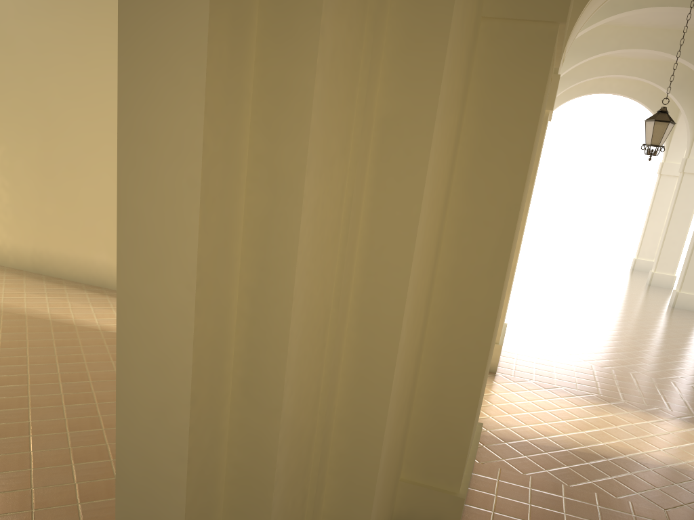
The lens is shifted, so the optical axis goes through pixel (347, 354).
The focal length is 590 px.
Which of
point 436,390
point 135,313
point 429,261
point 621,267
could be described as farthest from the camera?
point 621,267

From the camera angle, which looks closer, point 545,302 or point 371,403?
point 371,403

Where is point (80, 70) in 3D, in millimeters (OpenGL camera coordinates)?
(-4212, 4509, -9397)

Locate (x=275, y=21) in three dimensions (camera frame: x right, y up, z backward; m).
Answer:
(-0.27, 1.25, -2.22)

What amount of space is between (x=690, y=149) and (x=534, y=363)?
43.5 feet

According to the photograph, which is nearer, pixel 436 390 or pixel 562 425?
pixel 436 390

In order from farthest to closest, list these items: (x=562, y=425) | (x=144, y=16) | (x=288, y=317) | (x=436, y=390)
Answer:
(x=562, y=425)
(x=436, y=390)
(x=288, y=317)
(x=144, y=16)

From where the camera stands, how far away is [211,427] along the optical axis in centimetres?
260

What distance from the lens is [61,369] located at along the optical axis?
6.75 metres

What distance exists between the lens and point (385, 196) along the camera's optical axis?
3025 millimetres

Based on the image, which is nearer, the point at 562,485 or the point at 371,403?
the point at 371,403

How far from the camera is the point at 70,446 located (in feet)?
17.0

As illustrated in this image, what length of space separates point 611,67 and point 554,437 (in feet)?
53.0

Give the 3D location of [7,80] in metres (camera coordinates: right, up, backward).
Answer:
(-5.64, 4.55, -9.86)

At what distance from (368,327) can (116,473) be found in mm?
1461

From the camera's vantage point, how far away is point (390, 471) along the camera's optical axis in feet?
12.9

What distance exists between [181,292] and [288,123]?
78 centimetres

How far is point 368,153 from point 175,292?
129 centimetres

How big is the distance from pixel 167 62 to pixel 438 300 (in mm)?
2496

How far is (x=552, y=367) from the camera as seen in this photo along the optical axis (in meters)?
9.27

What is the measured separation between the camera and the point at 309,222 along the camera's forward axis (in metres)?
2.49

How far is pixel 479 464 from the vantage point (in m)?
5.85

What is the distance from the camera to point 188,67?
6.58 ft
